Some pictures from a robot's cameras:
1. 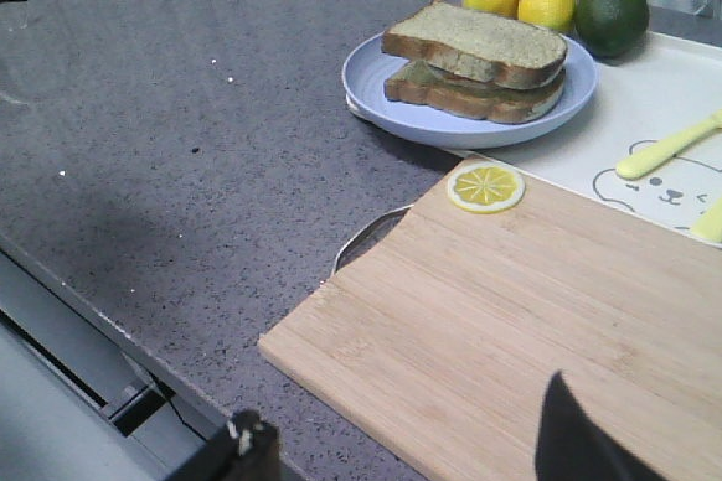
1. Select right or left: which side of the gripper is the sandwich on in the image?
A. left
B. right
B
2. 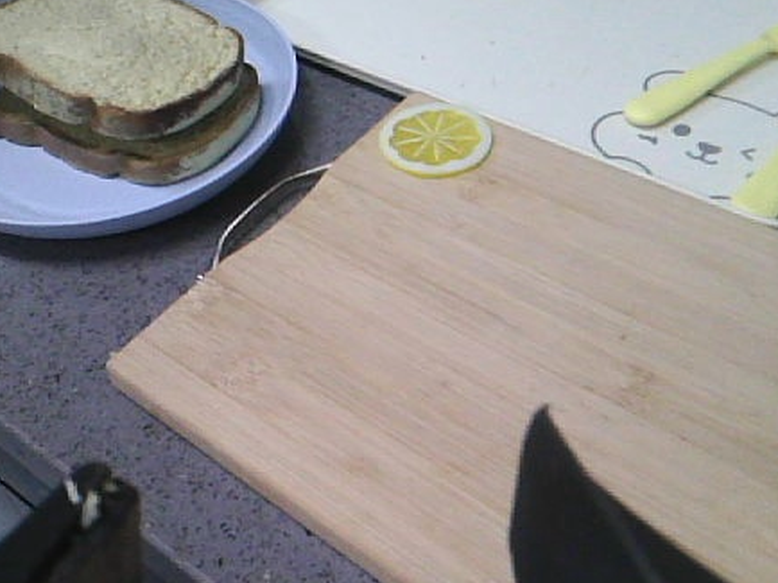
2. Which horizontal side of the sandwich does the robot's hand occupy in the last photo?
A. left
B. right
B
